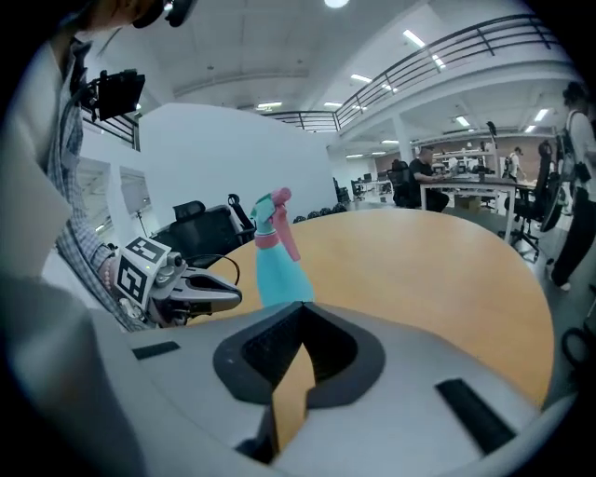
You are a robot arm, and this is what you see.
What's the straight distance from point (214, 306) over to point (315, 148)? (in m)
3.54
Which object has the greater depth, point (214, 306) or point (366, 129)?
point (366, 129)
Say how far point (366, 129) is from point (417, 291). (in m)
4.84
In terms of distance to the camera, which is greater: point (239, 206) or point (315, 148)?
point (315, 148)
